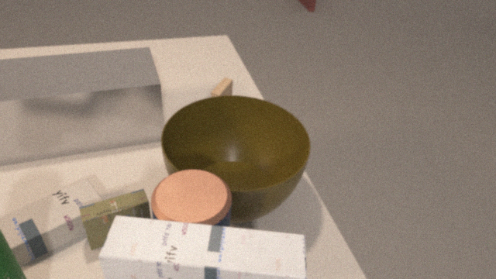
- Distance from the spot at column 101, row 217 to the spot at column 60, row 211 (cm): 6
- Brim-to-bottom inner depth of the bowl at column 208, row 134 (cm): 9
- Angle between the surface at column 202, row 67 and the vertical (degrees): 90
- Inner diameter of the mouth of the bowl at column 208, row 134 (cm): 16
